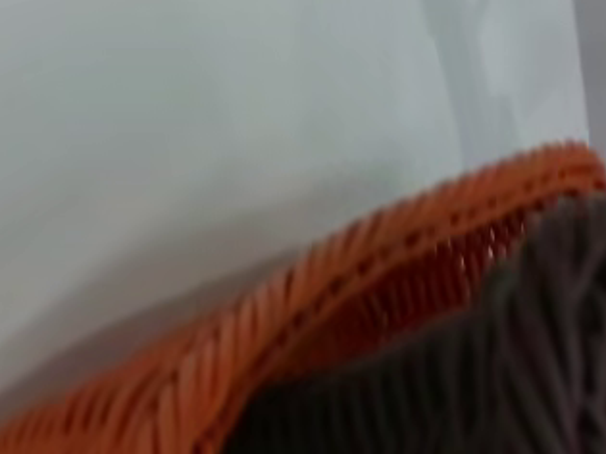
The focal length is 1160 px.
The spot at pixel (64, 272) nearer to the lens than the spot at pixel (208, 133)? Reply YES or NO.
YES
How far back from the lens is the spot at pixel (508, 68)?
about 59.4 cm
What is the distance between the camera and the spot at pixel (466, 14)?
about 54.2 cm
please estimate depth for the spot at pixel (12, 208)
about 28.1 cm
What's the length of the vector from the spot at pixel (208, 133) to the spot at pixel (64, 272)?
about 7.9 cm
